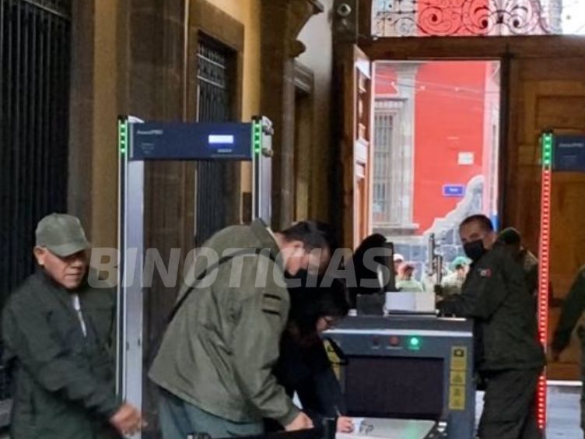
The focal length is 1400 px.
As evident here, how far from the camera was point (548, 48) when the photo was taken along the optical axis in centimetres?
1628

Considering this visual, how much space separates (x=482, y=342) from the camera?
7.50 metres

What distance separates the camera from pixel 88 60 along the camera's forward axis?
29.3ft

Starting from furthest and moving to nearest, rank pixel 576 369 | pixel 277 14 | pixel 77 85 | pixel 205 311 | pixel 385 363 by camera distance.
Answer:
pixel 576 369
pixel 277 14
pixel 77 85
pixel 385 363
pixel 205 311

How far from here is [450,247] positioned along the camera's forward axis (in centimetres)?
1803

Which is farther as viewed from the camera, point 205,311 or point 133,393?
point 133,393

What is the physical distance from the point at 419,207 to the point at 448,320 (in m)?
10.9

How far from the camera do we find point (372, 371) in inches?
282

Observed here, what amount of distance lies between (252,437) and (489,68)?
1307 cm

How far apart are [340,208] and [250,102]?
3448 mm

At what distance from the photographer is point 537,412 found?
8020mm

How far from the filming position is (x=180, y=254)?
10.1 m

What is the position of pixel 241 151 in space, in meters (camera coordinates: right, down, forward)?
(-0.26, -0.35, 7.24)

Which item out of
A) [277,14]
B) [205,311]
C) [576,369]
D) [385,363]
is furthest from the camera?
[576,369]

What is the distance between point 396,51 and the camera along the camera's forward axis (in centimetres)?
1662

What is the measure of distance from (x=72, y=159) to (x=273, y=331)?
3749mm

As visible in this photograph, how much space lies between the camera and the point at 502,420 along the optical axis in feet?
24.5

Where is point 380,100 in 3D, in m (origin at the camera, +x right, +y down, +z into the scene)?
(1.13, -1.53, 18.11)

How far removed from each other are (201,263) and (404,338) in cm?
181

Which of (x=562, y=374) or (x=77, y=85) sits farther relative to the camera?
(x=562, y=374)

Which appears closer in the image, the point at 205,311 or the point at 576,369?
the point at 205,311

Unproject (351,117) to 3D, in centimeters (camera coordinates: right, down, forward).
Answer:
(66, -114, 1575)

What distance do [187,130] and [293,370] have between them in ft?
6.51
